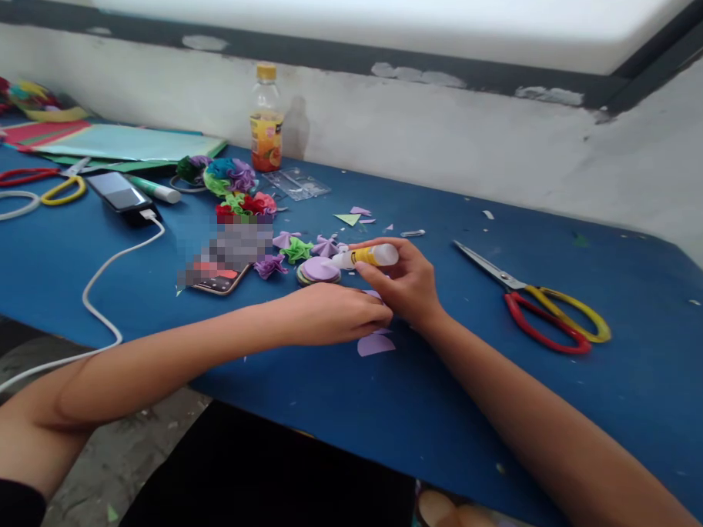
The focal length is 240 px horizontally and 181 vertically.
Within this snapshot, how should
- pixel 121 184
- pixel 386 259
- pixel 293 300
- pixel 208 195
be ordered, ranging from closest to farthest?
1. pixel 293 300
2. pixel 386 259
3. pixel 121 184
4. pixel 208 195

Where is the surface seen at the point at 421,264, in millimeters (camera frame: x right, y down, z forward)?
(64, 2, 261)

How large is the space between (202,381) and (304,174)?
51.1cm

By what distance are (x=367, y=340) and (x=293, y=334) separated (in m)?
0.124

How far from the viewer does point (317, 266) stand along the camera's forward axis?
0.317 metres

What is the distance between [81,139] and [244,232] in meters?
0.495

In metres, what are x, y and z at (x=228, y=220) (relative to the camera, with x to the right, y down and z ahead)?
(-0.212, -0.100, 0.387)

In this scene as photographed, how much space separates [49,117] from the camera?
1.425ft

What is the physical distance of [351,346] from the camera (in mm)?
285

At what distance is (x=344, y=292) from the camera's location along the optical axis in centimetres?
22.7

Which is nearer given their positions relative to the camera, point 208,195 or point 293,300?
point 293,300

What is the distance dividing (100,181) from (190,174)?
136 millimetres

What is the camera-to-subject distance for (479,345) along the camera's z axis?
25.4cm

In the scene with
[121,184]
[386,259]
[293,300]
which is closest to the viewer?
[293,300]

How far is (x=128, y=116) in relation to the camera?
525 millimetres

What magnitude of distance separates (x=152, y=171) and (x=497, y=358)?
2.484 feet

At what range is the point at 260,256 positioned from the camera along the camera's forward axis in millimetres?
415

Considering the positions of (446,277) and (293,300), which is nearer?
(293,300)

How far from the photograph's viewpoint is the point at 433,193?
0.576 metres

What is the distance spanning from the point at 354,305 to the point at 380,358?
12.0 cm

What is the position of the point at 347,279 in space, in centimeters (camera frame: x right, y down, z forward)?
(-0.8, 2.8, 33.8)

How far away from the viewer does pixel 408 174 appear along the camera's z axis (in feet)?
2.022

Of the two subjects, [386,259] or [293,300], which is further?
[386,259]
